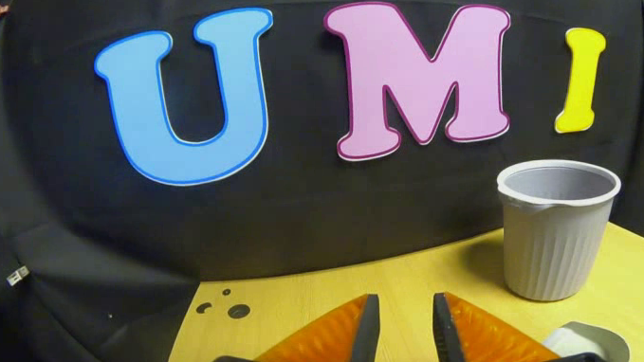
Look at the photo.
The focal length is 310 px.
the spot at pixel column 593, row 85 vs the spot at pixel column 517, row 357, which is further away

Probably the spot at pixel column 593, row 85.

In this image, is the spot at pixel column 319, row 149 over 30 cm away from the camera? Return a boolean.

True

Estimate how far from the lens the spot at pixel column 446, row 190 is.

Its depth is about 42.5 cm.

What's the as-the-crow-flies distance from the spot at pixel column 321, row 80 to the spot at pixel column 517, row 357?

Estimated: 34.4 cm.

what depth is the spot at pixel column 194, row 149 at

It's 36.1 cm away.

